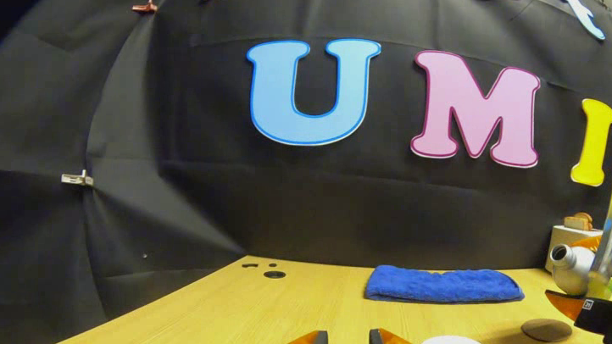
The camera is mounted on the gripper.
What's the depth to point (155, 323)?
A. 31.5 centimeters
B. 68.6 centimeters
A
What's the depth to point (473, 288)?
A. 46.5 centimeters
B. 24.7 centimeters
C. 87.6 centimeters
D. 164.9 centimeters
A
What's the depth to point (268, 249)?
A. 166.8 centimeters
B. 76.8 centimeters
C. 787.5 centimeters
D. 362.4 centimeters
B
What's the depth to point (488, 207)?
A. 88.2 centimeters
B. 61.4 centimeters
B
